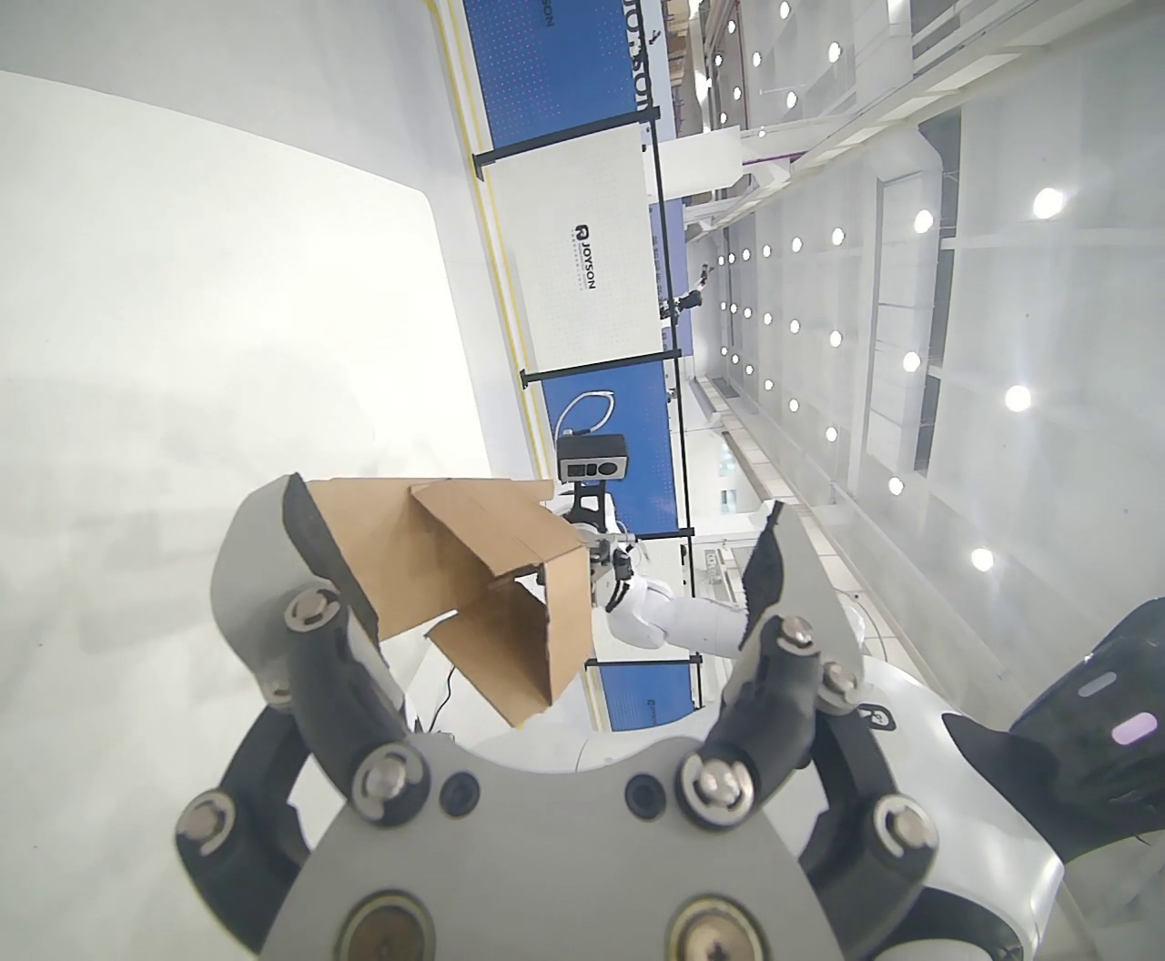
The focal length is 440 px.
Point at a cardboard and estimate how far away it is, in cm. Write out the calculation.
Pixel: (430, 549)
Edge pixels: (427, 479), (541, 710)
Apparent span = √((541 - 427)² + (710 - 479)²) = 258 px
True span ≈ 16.1 cm
Distance = focal length × true span / apparent span = 440 × 16.1 / 258 = 27.5 cm
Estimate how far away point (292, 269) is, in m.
0.402
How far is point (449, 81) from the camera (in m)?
2.463
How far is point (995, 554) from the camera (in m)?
3.474
